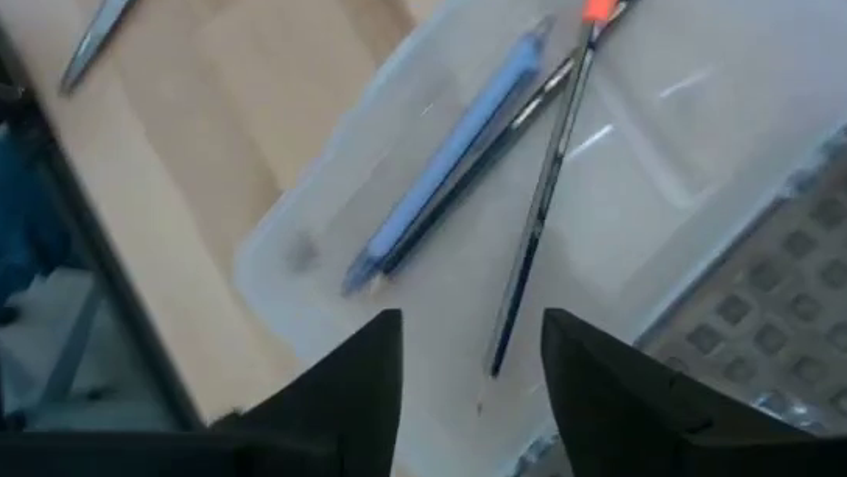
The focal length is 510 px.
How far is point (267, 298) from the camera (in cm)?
23.6
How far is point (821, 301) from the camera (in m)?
0.180
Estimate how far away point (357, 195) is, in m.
0.229
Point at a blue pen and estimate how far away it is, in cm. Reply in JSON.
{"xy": [522, 61], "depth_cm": 21.0}
